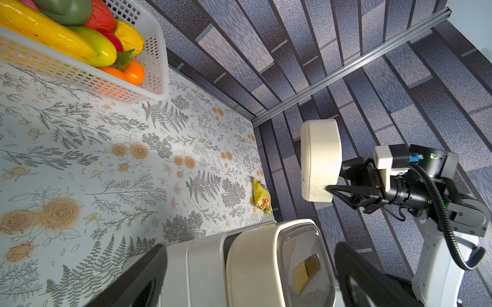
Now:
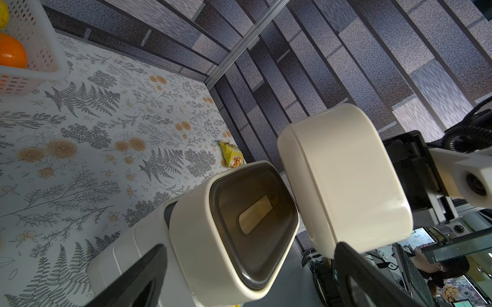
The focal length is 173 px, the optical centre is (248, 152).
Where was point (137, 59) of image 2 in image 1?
[207, 91]
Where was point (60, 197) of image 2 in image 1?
[125, 191]
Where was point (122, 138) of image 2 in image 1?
[180, 154]
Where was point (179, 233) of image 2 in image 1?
[238, 269]
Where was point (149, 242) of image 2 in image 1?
[202, 266]
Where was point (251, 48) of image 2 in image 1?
[301, 104]
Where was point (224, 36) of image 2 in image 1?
[281, 89]
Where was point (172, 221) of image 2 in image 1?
[231, 255]
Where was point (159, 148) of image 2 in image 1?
[204, 170]
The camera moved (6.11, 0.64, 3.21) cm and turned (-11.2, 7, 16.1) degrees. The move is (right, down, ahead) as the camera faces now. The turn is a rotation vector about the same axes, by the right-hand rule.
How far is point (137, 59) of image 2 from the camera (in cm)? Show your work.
Match in image 1: (207, 91)
Lens distortion: small, but non-square pixels can throw off triangulation
Estimated depth ~ 63.9 cm
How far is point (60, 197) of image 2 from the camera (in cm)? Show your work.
Match in image 1: (125, 191)
Lens distortion: small
Without the rotation = (125, 191) rotated by (11.2, -7, -16.1) degrees = (109, 196)
Parallax in x = 109 - 60 = 49 px
Pixels from centre = 109 - 248 = -139 px
Depth = (focal length * move right - pixels from centre * move ahead) / parallax = (173 * 6.11 - (-139) * 3.21) / 49 = (1057.03 - (-446.19)) / 49 = 1503.22 / 49 = 30.7 cm
